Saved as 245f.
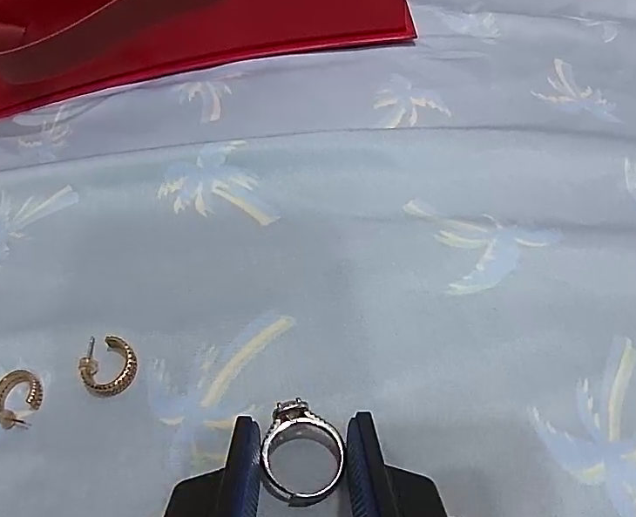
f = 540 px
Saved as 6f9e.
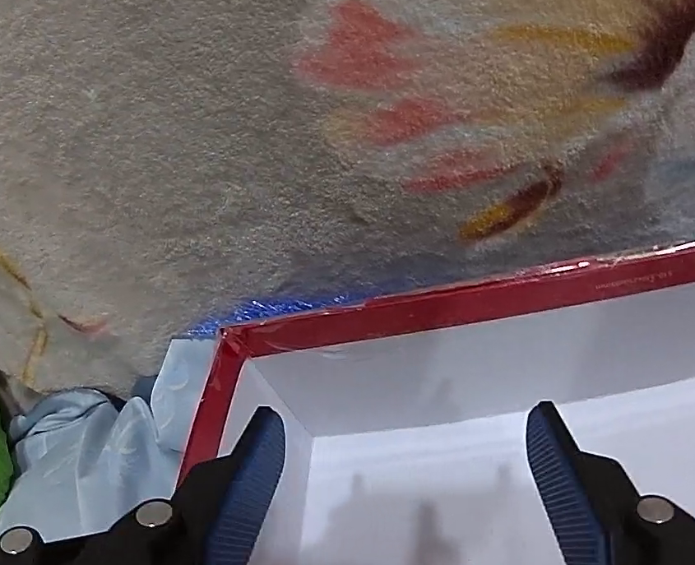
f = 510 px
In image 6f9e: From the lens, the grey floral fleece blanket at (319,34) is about 16.6 cm away.
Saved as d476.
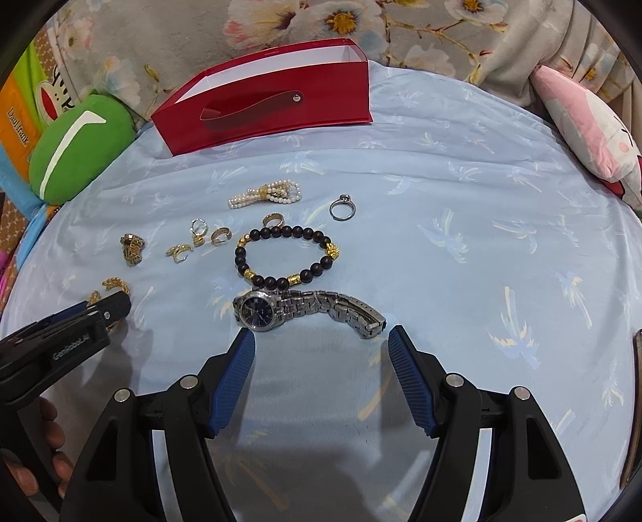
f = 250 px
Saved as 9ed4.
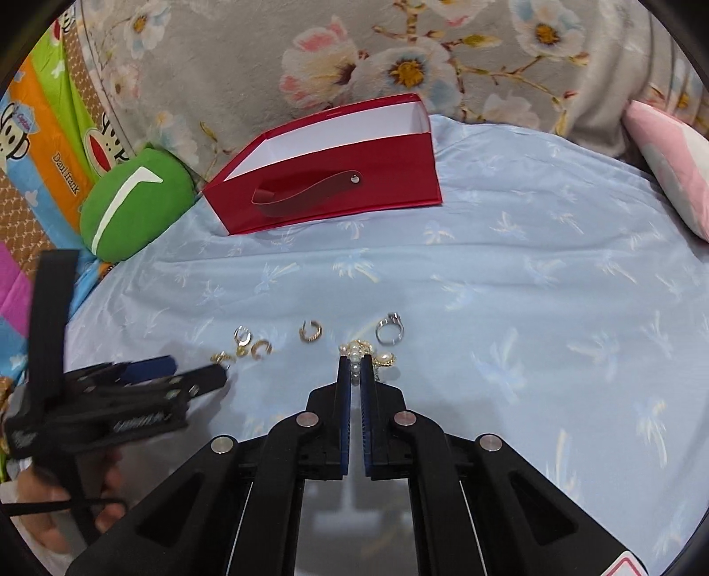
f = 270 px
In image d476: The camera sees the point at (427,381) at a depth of 7.3 cm.
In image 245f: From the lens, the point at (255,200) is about 19.4 cm away.
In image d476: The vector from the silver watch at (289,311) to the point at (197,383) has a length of 7.5 cm.
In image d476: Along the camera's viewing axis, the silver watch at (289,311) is 14.1 cm out.
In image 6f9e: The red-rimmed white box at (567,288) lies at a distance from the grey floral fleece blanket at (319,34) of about 12.9 cm.
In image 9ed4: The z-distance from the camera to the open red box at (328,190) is 31.0 cm.
